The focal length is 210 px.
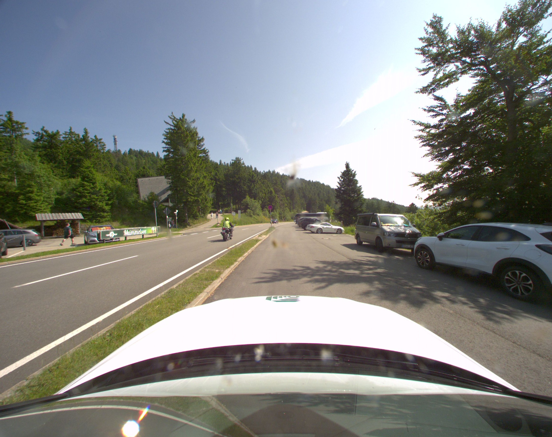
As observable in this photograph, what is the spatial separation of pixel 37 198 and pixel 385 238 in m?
38.2

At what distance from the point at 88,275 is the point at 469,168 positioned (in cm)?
1484

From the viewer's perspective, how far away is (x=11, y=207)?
24423 mm

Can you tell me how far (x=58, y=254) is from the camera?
931 centimetres

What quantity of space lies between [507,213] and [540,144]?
2.91m

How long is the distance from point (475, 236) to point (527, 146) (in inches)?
198

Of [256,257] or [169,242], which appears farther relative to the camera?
[169,242]

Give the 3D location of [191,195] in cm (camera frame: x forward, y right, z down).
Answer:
(3705, -1577, -378)

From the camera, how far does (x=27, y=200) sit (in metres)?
25.0

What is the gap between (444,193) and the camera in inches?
361

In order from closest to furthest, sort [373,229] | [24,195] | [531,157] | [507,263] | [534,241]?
[534,241], [507,263], [531,157], [373,229], [24,195]

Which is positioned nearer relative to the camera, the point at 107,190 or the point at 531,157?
the point at 531,157

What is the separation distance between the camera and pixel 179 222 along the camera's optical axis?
3620cm

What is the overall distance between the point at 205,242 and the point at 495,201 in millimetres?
14025

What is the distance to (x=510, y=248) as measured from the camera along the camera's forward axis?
429 centimetres

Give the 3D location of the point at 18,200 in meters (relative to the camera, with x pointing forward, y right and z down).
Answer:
(25.92, -32.78, -2.14)

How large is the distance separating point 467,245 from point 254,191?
73863 millimetres

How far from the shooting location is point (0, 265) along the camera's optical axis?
7236 mm

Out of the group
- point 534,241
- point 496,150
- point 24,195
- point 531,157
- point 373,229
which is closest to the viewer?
point 534,241

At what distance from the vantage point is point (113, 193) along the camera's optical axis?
32.5 meters

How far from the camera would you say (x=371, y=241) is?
11.2 metres

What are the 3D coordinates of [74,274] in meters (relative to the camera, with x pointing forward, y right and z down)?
(5.84, -5.80, 1.59)

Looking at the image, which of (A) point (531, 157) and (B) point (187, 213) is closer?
(A) point (531, 157)
